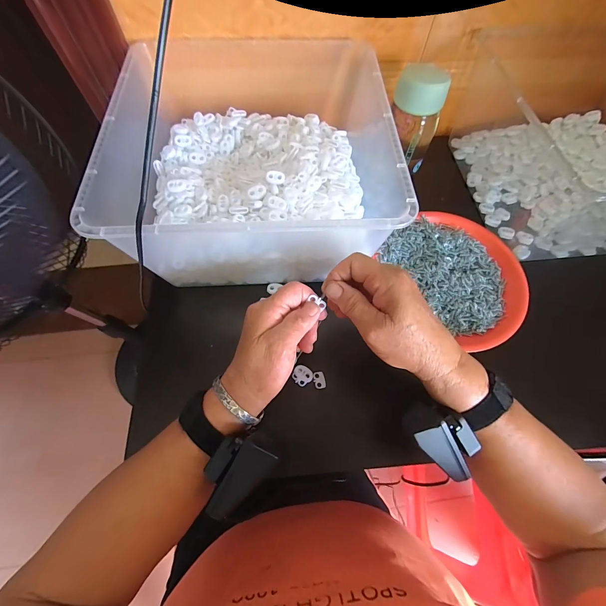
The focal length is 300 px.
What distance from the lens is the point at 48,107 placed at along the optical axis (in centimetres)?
104.3

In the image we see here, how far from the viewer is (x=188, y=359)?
411 mm

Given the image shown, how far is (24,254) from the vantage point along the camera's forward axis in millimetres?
378

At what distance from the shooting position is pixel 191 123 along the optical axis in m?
0.425

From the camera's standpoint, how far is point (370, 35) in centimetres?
38.5

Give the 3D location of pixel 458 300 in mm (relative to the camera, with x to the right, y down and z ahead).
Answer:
(190, -3, 361)

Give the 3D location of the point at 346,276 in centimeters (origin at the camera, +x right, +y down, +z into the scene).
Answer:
(3.9, -2.3, 26.5)

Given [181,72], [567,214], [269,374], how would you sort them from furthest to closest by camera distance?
[567,214]
[181,72]
[269,374]

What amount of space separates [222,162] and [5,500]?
176.0cm

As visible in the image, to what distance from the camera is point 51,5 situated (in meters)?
0.321

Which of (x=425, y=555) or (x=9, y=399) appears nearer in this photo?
(x=425, y=555)

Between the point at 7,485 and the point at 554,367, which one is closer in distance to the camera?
the point at 554,367

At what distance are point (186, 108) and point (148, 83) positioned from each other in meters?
0.065

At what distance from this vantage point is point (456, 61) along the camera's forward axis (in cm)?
42.2

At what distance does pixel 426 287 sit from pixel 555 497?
8.93 inches

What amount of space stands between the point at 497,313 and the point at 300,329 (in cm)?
25.6

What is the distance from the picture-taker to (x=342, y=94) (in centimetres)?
43.7

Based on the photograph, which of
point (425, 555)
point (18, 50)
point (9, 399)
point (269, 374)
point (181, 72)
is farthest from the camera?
point (9, 399)

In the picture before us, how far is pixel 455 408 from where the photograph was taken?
0.246 m

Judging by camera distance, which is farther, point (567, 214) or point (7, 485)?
point (7, 485)

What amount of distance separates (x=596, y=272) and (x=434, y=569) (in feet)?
1.432

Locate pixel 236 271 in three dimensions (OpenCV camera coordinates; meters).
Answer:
(-0.079, -0.037, 0.353)

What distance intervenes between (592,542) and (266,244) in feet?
1.203
